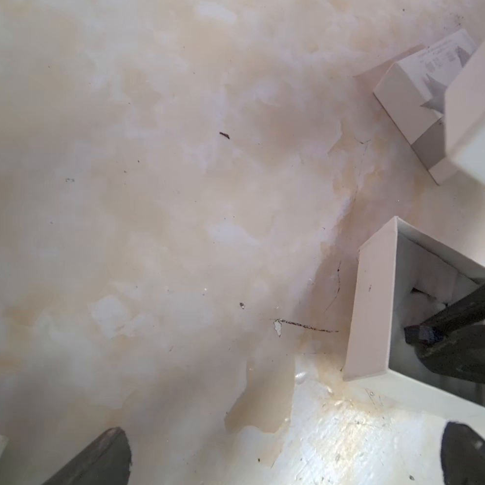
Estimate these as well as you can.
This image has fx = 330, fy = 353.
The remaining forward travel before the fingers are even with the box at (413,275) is 8.4 cm.
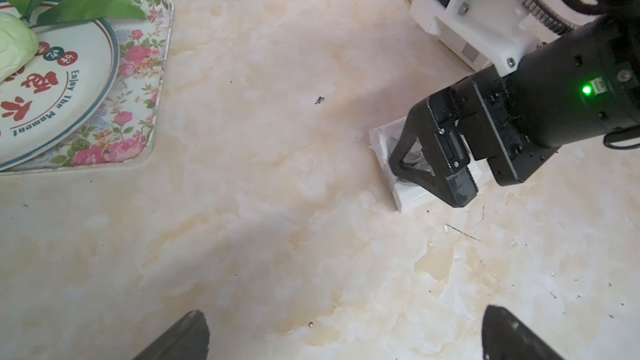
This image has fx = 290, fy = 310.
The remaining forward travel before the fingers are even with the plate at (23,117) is 18.9 cm.
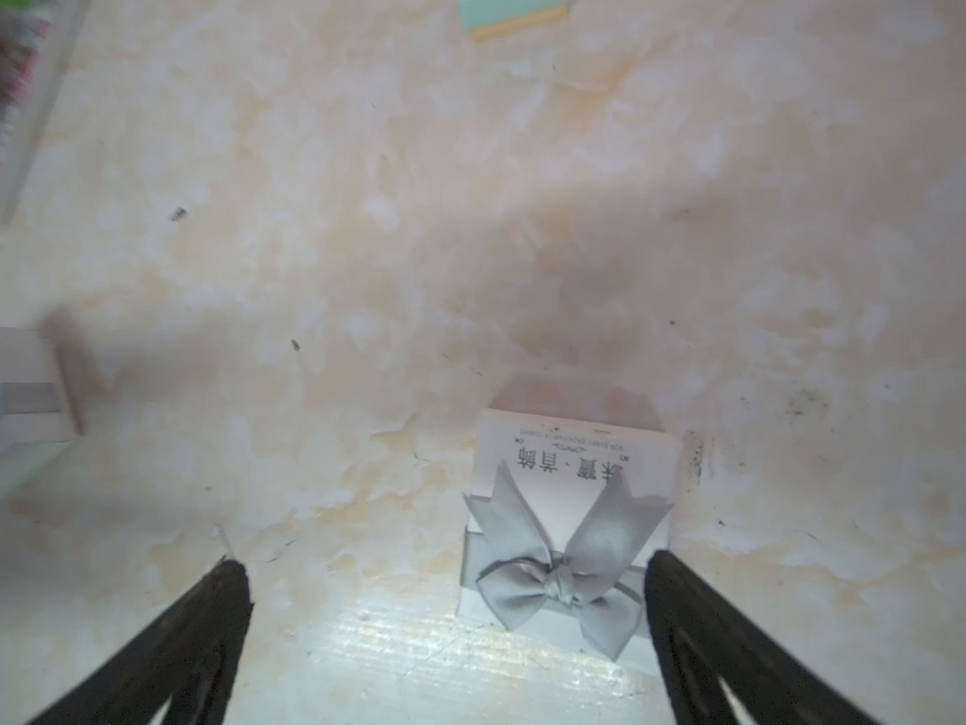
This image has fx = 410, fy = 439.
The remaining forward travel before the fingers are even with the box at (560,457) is 5.8 cm.
